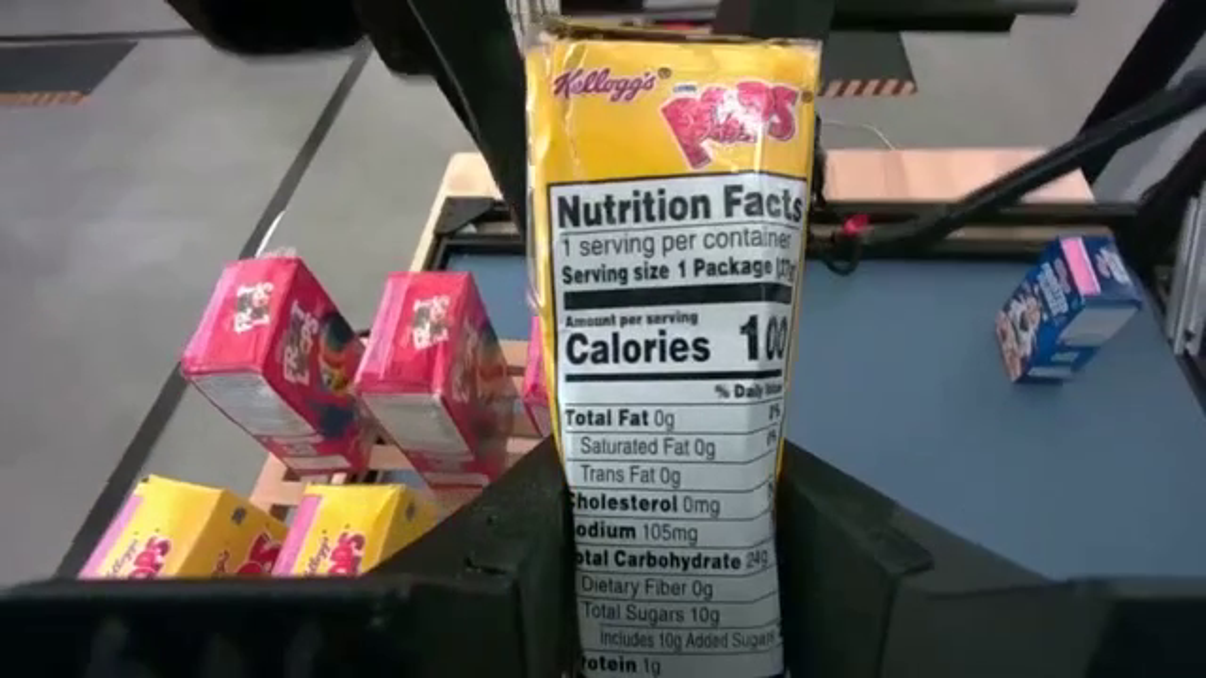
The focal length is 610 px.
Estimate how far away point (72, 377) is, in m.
1.765
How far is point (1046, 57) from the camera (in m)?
2.139
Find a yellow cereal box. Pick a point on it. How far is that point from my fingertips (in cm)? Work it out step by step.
Where the fingertips would meet: at (665, 451), depth ~ 11.0 cm
Yellow cereal box: at (673, 322), depth ~ 7.8 cm
Forward = object depth - fingertip depth = 7.8 - 11.0 = -3.2 cm
Right of the fingertips ~ -0.2 cm
Down from the fingertips ~ -2.2 cm
Total distance = sqrt(forward**2 + right**2 + down**2) = sqrt((-3.2)**2 + (-0.2)**2 + (-2.2)**2) = 3.9 cm
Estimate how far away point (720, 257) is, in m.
0.076
